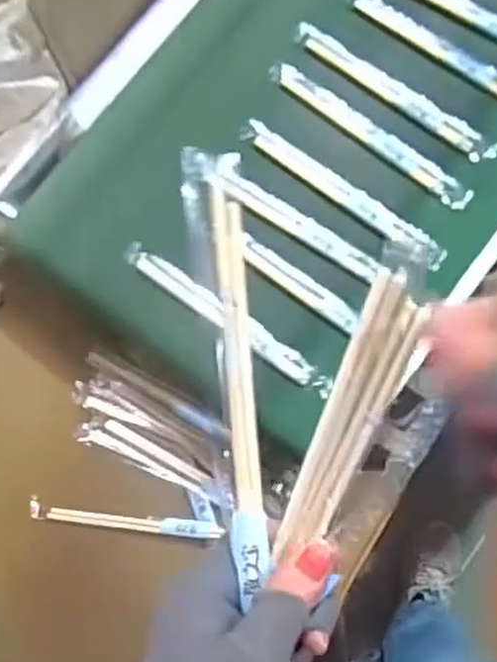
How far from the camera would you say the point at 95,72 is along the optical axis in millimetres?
791

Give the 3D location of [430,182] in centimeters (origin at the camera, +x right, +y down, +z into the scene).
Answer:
(17.6, -13.8, 75.7)

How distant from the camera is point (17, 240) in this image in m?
0.762

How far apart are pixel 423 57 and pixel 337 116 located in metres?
0.110

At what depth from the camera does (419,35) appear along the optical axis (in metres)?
0.809

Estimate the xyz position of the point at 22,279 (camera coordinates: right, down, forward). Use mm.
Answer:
(-244, -50, 876)

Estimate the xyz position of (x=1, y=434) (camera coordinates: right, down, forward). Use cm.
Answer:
(-26.2, 11.5, 83.1)

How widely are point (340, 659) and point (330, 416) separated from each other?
105.0 centimetres

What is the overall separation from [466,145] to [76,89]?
377 mm

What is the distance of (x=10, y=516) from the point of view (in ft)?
2.669

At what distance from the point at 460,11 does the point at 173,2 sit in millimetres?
283

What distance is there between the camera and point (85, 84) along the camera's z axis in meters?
0.789

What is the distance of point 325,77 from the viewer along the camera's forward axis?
790mm

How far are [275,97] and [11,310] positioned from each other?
0.357 meters

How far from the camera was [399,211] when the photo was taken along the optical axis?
0.758m

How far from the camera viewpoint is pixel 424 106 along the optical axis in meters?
0.775

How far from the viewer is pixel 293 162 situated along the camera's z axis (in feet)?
2.496
